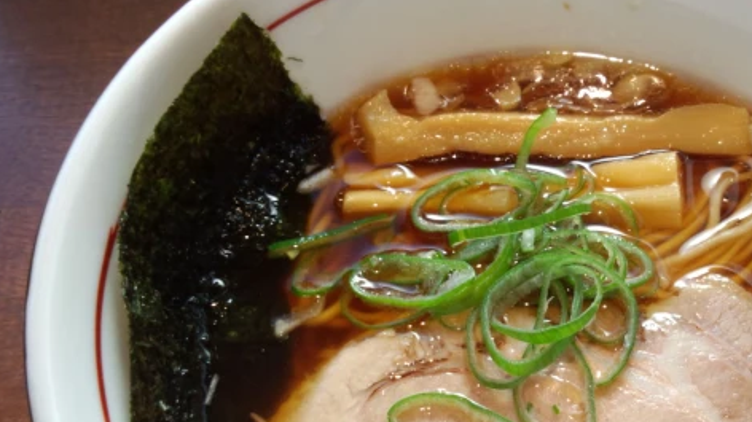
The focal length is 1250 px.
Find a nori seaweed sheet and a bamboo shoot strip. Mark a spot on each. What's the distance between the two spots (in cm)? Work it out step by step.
Nori seaweed sheet: at (217, 247), depth ≈ 26.1 cm
Bamboo shoot strip: at (558, 139), depth ≈ 28.0 cm
Difference across the image ≈ 7.6 cm
Depth difference = 28.0 - 26.1 = 1.9 cm
Distance = √(difference across the image² + depth difference²) = √(7.6² + 1.9²) = 7.8 cm
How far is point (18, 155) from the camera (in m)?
0.308
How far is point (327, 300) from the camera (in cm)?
27.0
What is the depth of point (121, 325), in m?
0.226
